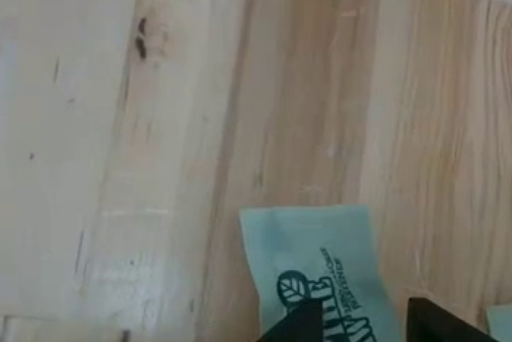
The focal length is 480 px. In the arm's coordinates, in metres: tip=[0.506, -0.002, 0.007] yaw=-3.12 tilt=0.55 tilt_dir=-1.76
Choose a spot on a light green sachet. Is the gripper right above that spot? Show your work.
Light green sachet: at (308, 242)
Going straight down, the gripper lands at: (368, 321)
Offset right in the image: about -0.014 m
Offset up in the image: about 0.017 m
Image right, in the arm's axes = (cos(yaw), sin(yaw)) = (cos(-3.12), sin(-3.12)) = (-1.000, -0.022)
Image up, in the arm's axes = (-sin(yaw), cos(yaw)) = (0.022, -1.000)
Move = offset right * image right + offset up * image up = -0.014 * (-1.000, -0.022) + 0.017 * (0.022, -1.000) = (0.014, -0.017) m
Goal = tip + move = (0.506, -0.002) + (0.014, -0.017) = (0.520, -0.019) m
Distance to move = sqrt(0.014^2 + (-0.017)^2) = 0.022 m
Lined up (within 0.02 m)? 0.022 >= 0.02, so no
